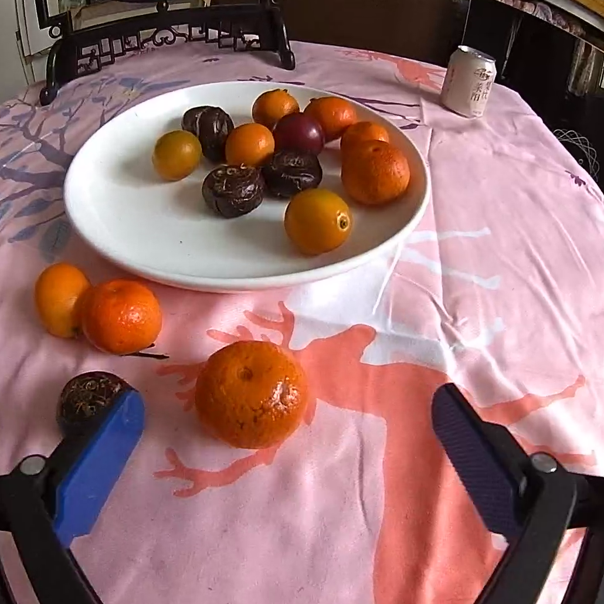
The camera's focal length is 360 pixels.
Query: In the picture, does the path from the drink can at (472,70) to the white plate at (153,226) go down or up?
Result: down
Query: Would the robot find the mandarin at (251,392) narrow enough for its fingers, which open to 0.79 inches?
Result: no
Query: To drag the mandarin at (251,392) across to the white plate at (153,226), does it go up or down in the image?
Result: up
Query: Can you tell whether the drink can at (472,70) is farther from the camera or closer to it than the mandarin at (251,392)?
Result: farther
